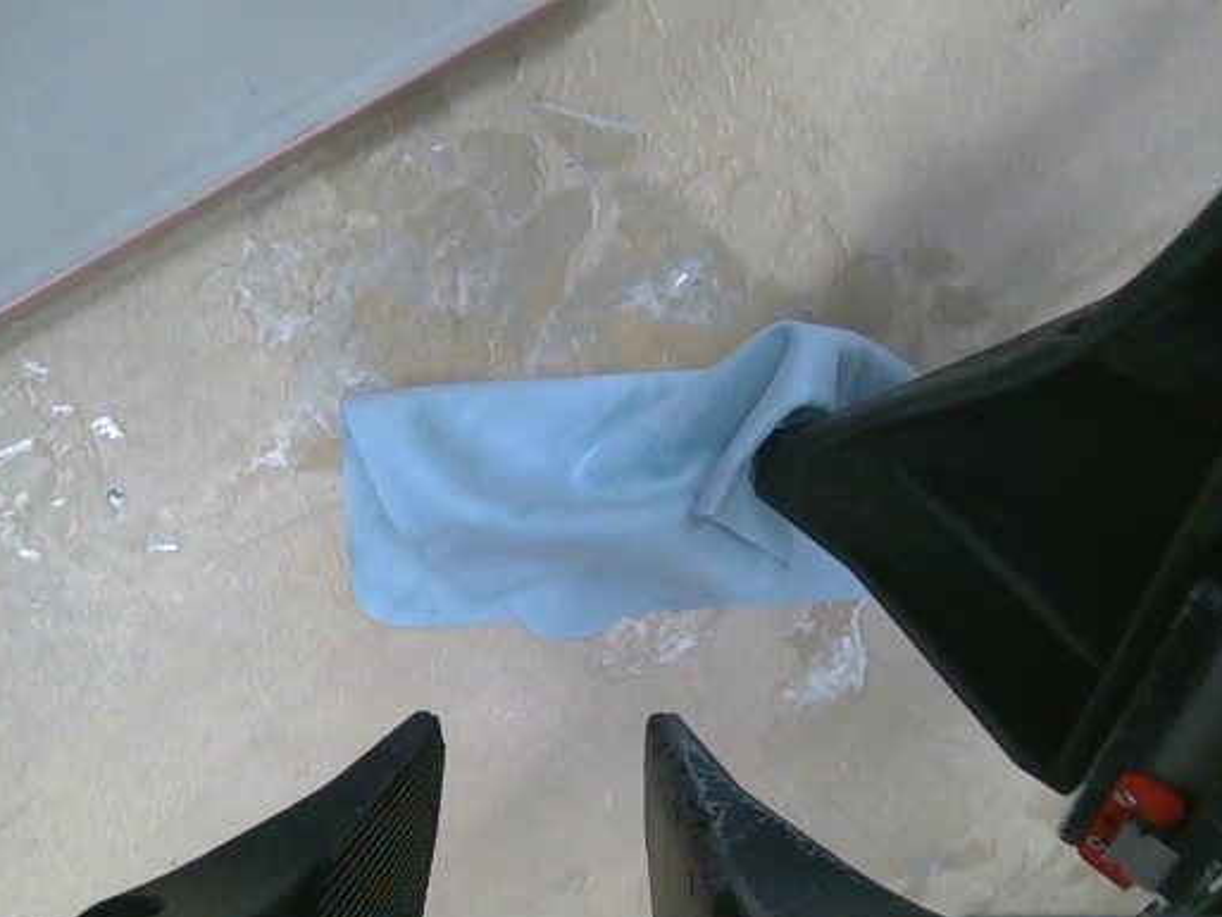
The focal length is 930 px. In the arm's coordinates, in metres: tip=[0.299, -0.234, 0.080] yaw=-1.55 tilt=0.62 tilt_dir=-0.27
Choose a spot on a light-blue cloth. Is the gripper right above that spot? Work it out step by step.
Light-blue cloth: pixel (565, 506)
Spot straight below the gripper: (497, 622)
Error right in the picture ≈ 0.015 m
Error up in the picture ≈ 0.027 m
Picture right, in the arm's axes = (cos(yaw), sin(yaw)) = (cos(-1.55), sin(-1.55)) = (0.021, -1.000)
Picture up, in the arm's axes = (-sin(yaw), cos(yaw)) = (1.000, 0.021)
Move = error right · picture right + error up · picture up = 0.015 · (0.021, -1.000) + 0.027 · (1.000, 0.021) = (0.027, -0.014) m
Target = tip + move = (0.299, -0.234) + (0.027, -0.014) = (0.326, -0.248) m
Distance to move = √(0.027² + (-0.014)²) = 0.030 m
Lined up (within 0.02 m)? 0.030 ≥ 0.02, so no
